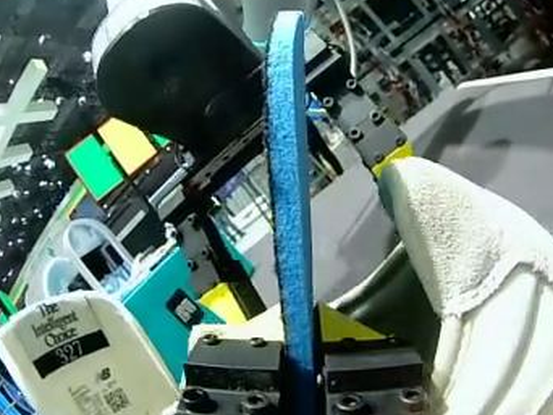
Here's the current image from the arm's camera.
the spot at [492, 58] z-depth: 2.0 metres
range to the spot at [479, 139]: 0.4 metres
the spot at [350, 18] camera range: 1.9 metres
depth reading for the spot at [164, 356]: 0.4 metres
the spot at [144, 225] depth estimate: 6.4 metres
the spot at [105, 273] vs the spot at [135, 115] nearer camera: The spot at [135, 115]
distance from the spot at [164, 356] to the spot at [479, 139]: 0.5 metres
